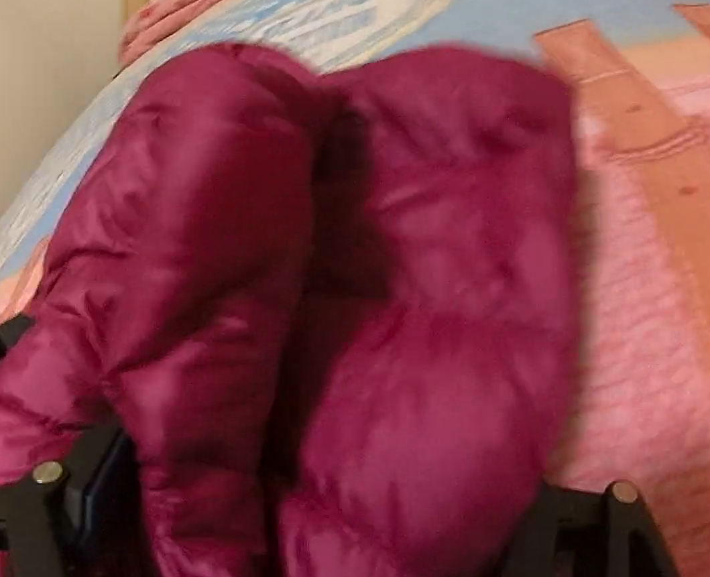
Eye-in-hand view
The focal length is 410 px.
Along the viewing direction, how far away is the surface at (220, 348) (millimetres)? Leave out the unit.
75
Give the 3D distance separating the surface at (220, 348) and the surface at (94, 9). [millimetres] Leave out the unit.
2277
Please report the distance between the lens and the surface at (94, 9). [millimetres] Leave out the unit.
1376
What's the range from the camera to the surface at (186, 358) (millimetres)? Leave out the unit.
71
